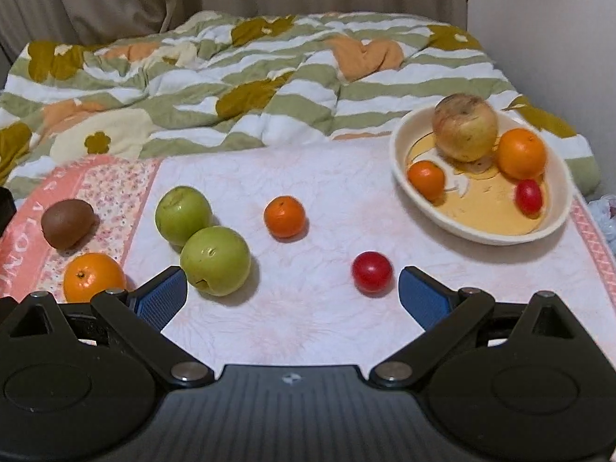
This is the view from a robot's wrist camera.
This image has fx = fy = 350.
Which object is physically narrower, the brown kiwi at (69, 219) or the red cherry tomato at (372, 270)?
1) the brown kiwi
2) the red cherry tomato
2
The big orange at (92, 272) is fixed in place; which horizontal direction should the large yellowish apple at (465, 123) be shifted to reach it?
1) right
2) left
2
Which direction in the image, down or up, should the red cherry tomato at (372, 270) be moved toward the large yellowish apple at (465, 123)?
1) up
2) down
1
To be horizontally centred in the wrist-camera photo, does the brown kiwi at (69, 219) need to move right or left?
1) right
2) left
1
To reach the red cherry tomato at (372, 270), does the big orange at (92, 272) need to go left or right, judging by the image?
1) left
2) right
2
